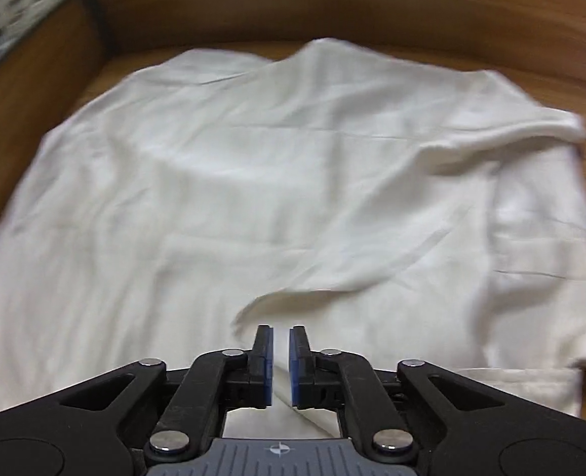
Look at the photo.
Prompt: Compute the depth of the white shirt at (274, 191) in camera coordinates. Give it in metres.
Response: Around 0.283 m.

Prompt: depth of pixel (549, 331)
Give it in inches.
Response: Around 8.2 in.

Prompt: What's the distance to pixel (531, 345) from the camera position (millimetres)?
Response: Around 207 mm.

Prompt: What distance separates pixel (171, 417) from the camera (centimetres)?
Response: Around 6.6 cm.

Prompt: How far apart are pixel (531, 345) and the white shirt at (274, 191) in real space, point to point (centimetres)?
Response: Around 21.4 cm.

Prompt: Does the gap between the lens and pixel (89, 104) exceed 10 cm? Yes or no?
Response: Yes.

